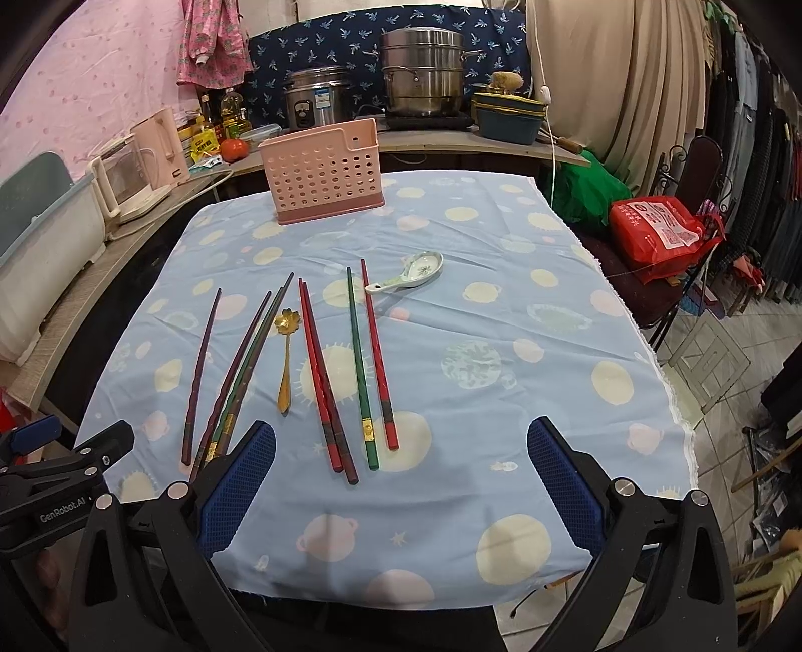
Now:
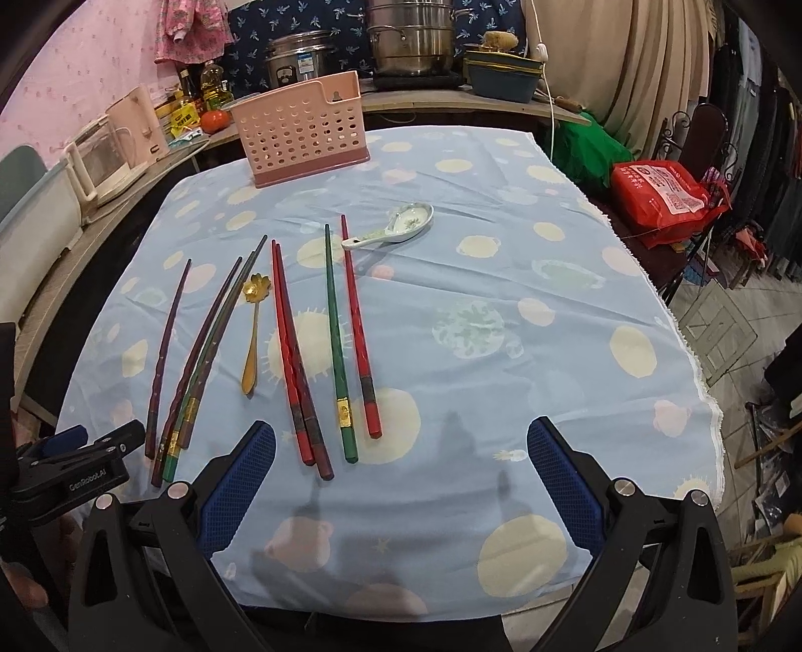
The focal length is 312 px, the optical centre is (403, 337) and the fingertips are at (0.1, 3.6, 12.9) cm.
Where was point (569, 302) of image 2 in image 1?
[558, 342]
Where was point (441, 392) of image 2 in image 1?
[448, 416]
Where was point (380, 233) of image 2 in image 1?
[397, 279]
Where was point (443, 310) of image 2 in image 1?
[451, 349]
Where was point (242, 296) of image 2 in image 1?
[274, 327]
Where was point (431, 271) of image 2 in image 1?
[440, 314]
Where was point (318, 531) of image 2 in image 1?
[345, 526]
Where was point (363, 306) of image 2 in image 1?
[383, 343]
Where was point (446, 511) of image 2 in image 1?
[452, 511]
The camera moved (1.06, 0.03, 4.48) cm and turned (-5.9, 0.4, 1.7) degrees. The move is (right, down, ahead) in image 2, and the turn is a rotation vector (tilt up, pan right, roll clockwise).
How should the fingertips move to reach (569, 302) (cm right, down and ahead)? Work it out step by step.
Same point in image 1: (558, 342)
Lens distortion: too large to triangulate
Depth ≈ 22.7 cm
Right of the camera ≈ 13.6 cm
Down from the camera ≈ -2.8 cm
From the fingertips = (right, down, depth) - fingertips = (13.6, -2.8, 22.7) - (0.1, 3.6, 12.9) = (13.5, -6.4, 9.8) cm
Between the fingers? no
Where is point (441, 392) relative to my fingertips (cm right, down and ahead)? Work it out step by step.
Same point in image 1: (448, 416)
Lens distortion: too large to triangulate
Depth ≈ 19.1 cm
Right of the camera ≈ 2.4 cm
Down from the camera ≈ 3.5 cm
From the fingertips = (right, down, depth) - fingertips = (2.4, 3.5, 19.1) - (0.1, 3.6, 12.9) = (2.3, -0.1, 6.2) cm
Between the fingers? no
